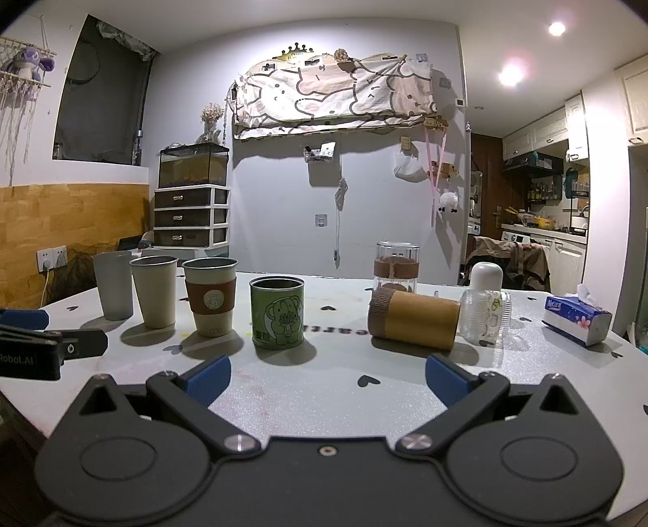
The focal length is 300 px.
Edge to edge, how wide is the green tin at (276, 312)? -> 68 mm
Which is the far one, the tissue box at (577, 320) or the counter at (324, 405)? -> The tissue box
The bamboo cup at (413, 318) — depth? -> 375 mm
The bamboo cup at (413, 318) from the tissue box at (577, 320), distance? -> 296 mm
